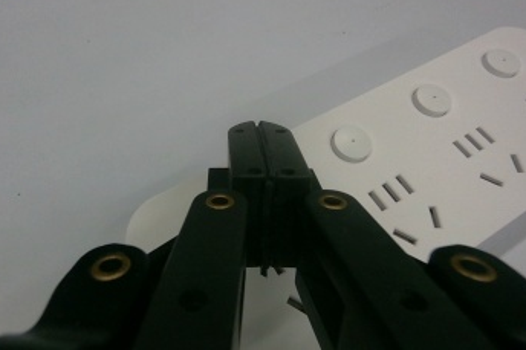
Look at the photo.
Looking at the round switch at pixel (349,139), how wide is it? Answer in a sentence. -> The real width of the round switch at pixel (349,139) is roughly 15 mm.
